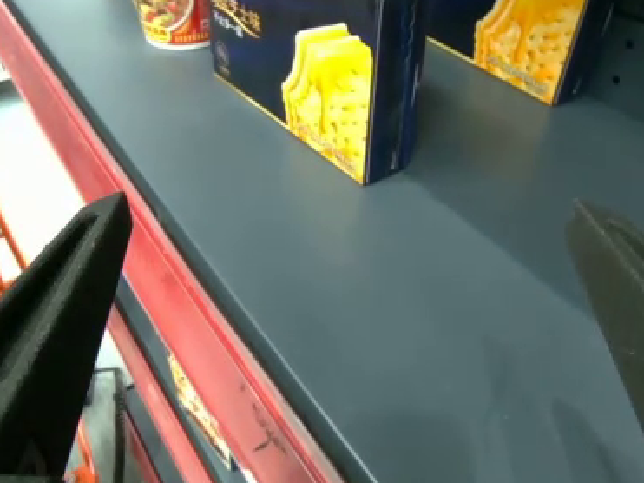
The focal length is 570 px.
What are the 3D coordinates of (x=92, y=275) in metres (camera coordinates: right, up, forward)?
(-0.041, -0.006, 0.100)

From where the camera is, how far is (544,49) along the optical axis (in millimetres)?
381

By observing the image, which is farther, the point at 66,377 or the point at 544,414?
the point at 544,414

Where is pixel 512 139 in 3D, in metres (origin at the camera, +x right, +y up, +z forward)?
(0.122, 0.066, 0.366)

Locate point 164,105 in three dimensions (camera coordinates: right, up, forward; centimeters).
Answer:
(-11.0, 9.4, 38.5)

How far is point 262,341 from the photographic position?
0.829 feet

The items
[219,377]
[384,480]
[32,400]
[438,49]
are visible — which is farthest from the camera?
[438,49]

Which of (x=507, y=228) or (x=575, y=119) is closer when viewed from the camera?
(x=507, y=228)

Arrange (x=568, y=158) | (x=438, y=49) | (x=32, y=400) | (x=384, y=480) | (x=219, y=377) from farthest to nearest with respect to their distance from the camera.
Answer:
(x=438, y=49)
(x=568, y=158)
(x=219, y=377)
(x=384, y=480)
(x=32, y=400)

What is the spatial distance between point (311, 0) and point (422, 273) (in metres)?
0.149

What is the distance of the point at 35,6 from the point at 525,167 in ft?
1.437

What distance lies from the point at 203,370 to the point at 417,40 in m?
0.194

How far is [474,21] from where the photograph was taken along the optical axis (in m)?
0.417

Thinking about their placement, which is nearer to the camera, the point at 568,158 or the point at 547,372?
the point at 547,372

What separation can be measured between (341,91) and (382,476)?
0.191m

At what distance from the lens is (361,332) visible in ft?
0.842

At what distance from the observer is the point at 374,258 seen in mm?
289

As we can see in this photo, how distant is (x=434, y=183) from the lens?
1.096ft

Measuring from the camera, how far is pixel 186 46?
442 millimetres

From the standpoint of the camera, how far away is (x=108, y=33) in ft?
1.505

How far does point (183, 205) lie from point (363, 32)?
0.435ft

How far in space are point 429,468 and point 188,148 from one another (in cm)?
23.3

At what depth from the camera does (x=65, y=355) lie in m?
0.089
